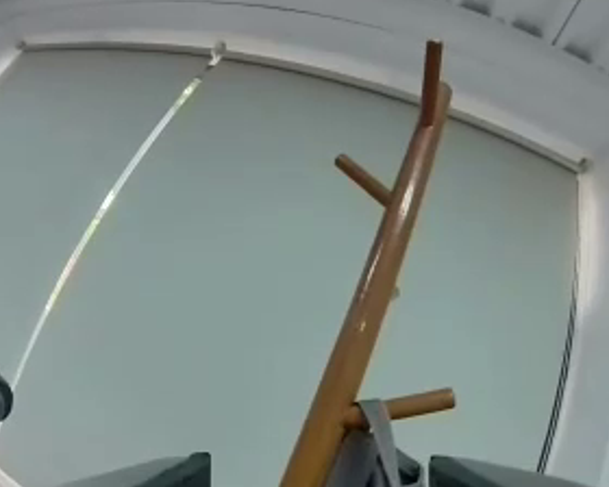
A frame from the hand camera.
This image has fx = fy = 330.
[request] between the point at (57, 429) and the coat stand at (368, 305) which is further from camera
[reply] The point at (57, 429).
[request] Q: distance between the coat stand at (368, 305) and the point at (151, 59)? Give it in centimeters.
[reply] 205.1 centimeters.
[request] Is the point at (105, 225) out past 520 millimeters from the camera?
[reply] Yes.
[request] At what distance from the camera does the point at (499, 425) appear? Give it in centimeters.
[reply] 86.9 centimeters.
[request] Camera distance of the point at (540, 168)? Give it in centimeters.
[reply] 135.9 centimeters.
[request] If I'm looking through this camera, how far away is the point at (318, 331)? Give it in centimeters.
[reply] 102.3 centimeters.
